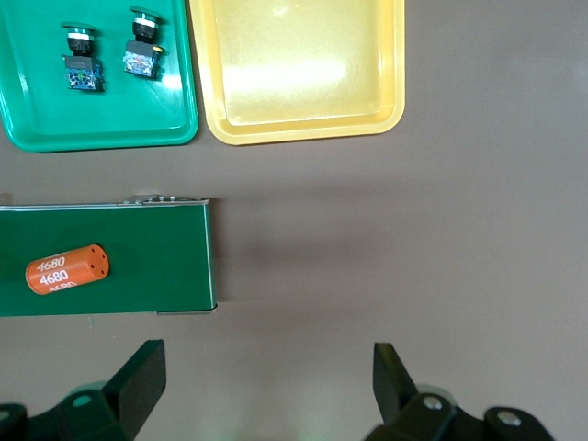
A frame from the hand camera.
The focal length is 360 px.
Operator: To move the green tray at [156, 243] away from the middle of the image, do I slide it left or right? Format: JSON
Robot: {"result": "left"}
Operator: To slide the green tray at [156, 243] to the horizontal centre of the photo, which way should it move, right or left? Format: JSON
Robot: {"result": "right"}
